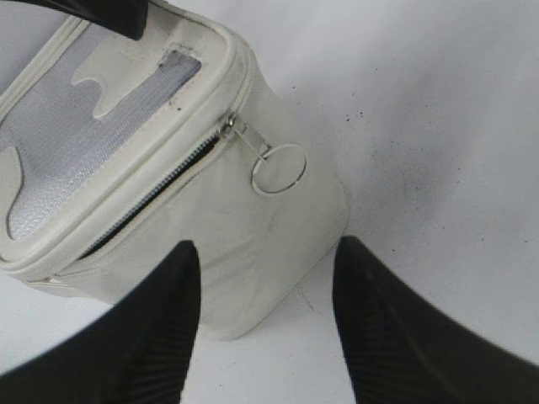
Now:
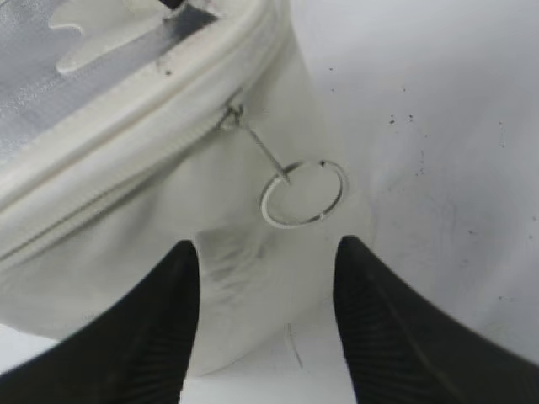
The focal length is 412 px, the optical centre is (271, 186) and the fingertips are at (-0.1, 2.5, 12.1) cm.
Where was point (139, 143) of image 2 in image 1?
[170, 154]
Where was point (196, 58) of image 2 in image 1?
[195, 96]
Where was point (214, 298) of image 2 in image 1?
[242, 264]
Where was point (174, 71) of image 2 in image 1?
[182, 107]
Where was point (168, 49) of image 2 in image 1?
[174, 92]
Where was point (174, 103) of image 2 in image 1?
[187, 125]
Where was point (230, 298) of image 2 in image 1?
[253, 262]
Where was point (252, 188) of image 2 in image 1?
[246, 173]
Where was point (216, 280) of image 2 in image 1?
[241, 251]
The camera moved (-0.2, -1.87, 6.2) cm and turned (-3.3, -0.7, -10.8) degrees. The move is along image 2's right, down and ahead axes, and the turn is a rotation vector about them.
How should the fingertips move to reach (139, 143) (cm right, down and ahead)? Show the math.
In image 1: (170, 154)
Lens distortion: small
With the camera's turn undone = (170, 154) rotated by (3.3, 0.7, 10.8) degrees = (185, 112)
Shift in x = 185 - 139 = 46 px
Pixels from centre = 185 - 271 = -86 px
Depth = (focal length × move right - pixels from centre × move ahead) / shift = (412 × (-0.2) - (-86) × 6.2) / 46 = (-82.4 - (-533.2)) / 46 = 450.8 / 46 = 9.8 cm
Right of the camera = (x - centre x) × depth / focal length = (139 - 271) × 9.8 / 412 = -3.1 cm
Down from the camera = (y - centre y) × depth / focal length = (143 - 186) × 9.8 / 412 = -1.0 cm
Offset = (right, down, depth) - fingertips = (-3.1, -1.0, 9.8) - (-0.1, 2.5, 12.1) = (-3.0, -3.5, -2.3) cm
Between the fingers? no
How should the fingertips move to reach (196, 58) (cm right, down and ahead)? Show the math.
In image 1: (195, 96)
Lens distortion: small
With the camera's turn undone = (195, 96) rotated by (3.3, 0.7, 10.8) degrees = (220, 59)
Shift in x = 220 - 196 = 24 px
Pixels from centre = 220 - 271 = -51 px
Depth = (focal length × move right - pixels from centre × move ahead) / shift = (412 × (-0.2) - (-51) × 6.2) / 24 = (-82.4 - (-316.2)) / 24 = 233.8 / 24 = 9.7 cm
Right of the camera = (x - centre x) × depth / focal length = (196 - 271) × 9.7 / 412 = -1.8 cm
Down from the camera = (y - centre y) × depth / focal length = (58 - 186) × 9.7 / 412 = -3.0 cm
Offset = (right, down, depth) - fingertips = (-1.8, -3.0, 9.7) - (-0.1, 2.5, 12.1) = (-1.7, -5.5, -2.4) cm
Between the fingers? no
